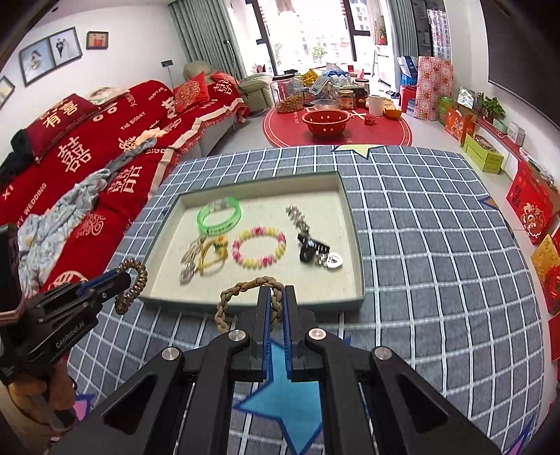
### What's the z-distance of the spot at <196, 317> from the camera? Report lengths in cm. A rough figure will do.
24 cm.

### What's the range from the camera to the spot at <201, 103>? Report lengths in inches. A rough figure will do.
65 in.

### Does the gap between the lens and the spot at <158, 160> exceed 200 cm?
No.

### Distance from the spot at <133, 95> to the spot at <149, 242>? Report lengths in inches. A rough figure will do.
76 in.

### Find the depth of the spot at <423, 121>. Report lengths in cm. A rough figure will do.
166 cm.

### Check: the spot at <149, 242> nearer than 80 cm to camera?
Yes.

